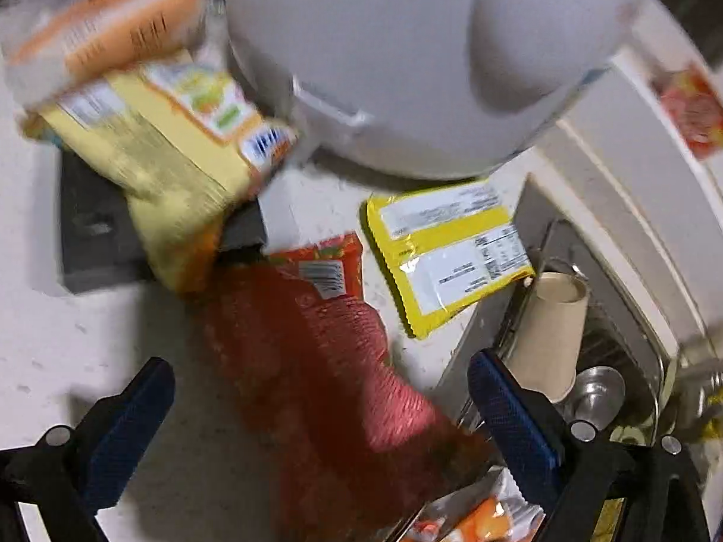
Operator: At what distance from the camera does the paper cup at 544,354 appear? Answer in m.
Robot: 0.217
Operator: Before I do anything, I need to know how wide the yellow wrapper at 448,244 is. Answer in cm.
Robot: 6.7
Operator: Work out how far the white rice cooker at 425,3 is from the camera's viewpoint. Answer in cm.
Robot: 8.8
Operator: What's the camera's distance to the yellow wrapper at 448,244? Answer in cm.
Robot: 19.1
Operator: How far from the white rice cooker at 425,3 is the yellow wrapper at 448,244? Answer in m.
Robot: 0.130
